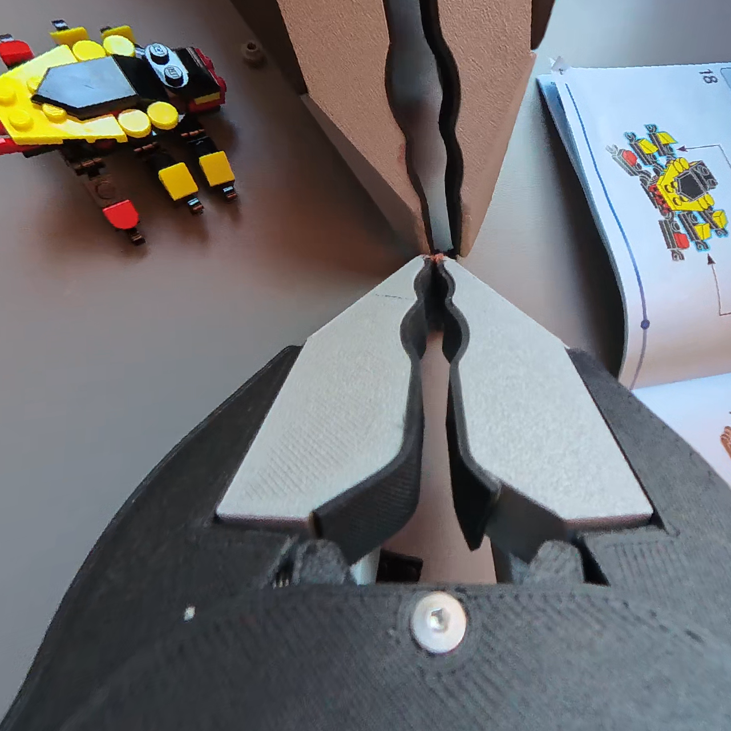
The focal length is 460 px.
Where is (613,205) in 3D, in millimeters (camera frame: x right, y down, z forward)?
(84, -54, 139)

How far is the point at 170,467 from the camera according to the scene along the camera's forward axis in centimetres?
7.9

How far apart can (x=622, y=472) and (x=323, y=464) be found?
4.6 centimetres

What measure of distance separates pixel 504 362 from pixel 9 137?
142 millimetres

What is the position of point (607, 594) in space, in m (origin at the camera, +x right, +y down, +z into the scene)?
(0.028, 0.026, 0.052)

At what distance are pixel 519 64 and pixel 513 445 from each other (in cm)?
9.8

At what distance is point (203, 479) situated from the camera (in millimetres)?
77

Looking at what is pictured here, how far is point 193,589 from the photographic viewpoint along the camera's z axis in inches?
2.53

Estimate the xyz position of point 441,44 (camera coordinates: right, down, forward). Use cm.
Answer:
(1.9, -8.1, 10.5)

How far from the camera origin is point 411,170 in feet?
0.421

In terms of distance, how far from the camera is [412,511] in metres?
0.080

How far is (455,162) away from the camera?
4.96 inches

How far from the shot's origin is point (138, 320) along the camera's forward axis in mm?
157

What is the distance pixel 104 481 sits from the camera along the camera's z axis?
0.503 ft

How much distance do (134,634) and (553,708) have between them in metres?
0.046

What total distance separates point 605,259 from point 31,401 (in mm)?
192

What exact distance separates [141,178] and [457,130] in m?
0.109

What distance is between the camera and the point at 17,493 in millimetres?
154
